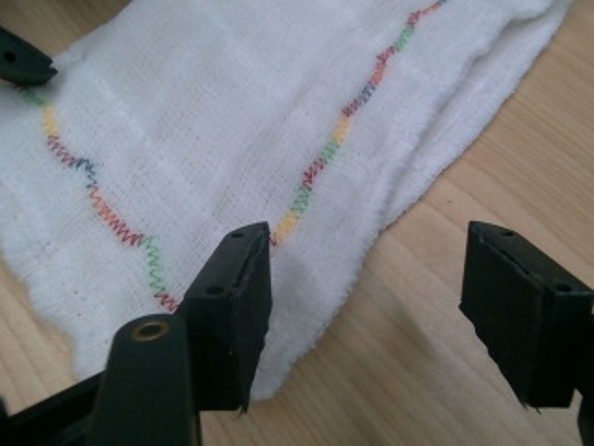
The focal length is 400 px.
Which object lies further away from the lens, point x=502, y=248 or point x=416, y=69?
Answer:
Point x=416, y=69
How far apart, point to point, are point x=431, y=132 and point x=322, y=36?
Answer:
0.058 m
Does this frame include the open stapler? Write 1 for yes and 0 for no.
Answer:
0
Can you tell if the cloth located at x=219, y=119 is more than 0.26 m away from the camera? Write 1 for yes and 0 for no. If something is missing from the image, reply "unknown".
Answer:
0
